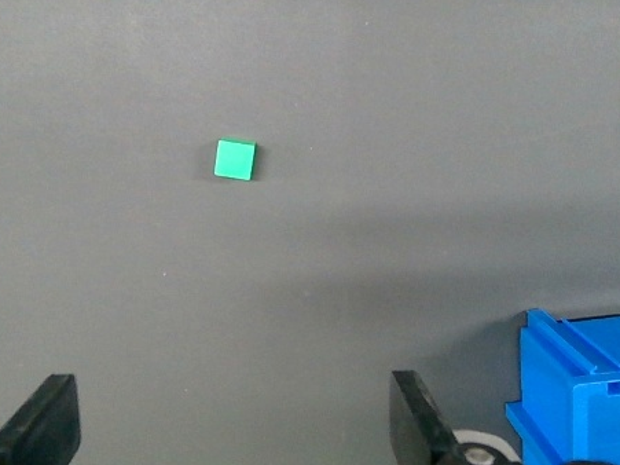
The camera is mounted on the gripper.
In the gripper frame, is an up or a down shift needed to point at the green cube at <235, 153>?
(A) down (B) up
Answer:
(B)
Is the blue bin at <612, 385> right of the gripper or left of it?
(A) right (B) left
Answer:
(A)
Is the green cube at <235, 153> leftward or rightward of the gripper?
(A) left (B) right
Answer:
(A)
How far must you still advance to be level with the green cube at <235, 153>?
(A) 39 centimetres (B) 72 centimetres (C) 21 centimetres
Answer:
(A)
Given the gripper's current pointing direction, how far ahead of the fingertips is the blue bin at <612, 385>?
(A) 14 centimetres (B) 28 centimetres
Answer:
(B)
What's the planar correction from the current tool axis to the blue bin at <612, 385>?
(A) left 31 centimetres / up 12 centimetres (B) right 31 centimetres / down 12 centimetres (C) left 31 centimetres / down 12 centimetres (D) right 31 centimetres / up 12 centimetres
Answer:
(B)
